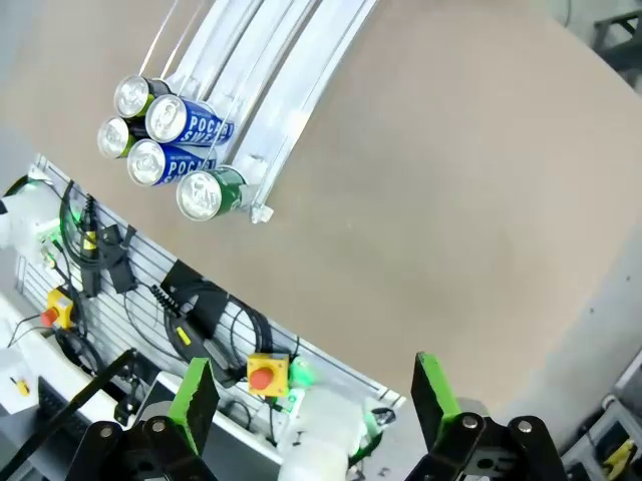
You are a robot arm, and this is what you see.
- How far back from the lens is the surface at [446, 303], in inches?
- Looks like 19 in.
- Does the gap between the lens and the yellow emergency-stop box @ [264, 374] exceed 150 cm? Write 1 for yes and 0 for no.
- 0
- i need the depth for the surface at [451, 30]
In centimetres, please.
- Depth: 40 cm.
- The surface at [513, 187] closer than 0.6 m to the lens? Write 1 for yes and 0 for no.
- 1
